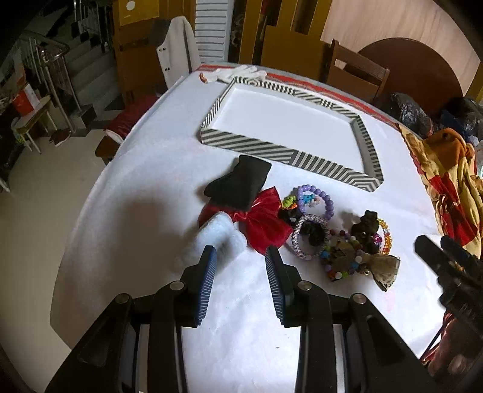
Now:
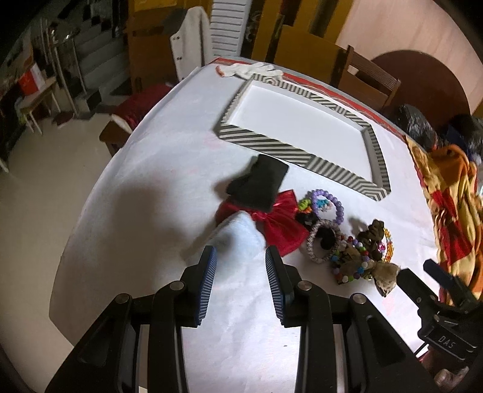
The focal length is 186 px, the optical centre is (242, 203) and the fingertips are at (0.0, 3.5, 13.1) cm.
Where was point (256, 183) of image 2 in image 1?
[237, 183]
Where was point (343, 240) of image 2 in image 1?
[334, 235]
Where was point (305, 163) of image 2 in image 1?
[288, 160]
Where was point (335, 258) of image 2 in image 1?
[326, 254]
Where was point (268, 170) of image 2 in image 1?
[248, 170]
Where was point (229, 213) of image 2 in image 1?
[210, 215]
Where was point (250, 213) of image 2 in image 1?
[230, 213]
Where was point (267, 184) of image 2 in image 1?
[247, 184]
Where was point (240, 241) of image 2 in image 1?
[220, 242]
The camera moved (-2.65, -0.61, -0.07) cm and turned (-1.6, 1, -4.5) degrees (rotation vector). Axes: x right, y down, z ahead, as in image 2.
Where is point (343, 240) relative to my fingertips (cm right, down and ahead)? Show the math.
Same point in image 1: (334, 235)
Lens distortion: too large to triangulate
Depth ≈ 24.1 cm
Right of the camera ≈ 14.9 cm
Down from the camera ≈ 5.6 cm
From the fingertips = (right, down, depth) − fingertips = (14.9, 5.6, 24.1) − (0.0, 3.5, 13.1) = (14.9, 2.1, 11.0) cm
Would closing now pinch that exact spot? no
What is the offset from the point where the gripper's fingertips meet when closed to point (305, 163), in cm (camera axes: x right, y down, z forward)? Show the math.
Same point in image 1: (288, 160)
Lens distortion: too large to triangulate
Depth ≈ 28.1 cm
Right of the camera ≈ 10.1 cm
Down from the camera ≈ -6.3 cm
From the fingertips = (right, down, depth) − fingertips = (10.1, -6.3, 28.1) − (0.0, 3.5, 13.1) = (10.1, -9.8, 15.0) cm
Would closing now pinch that exact spot? no
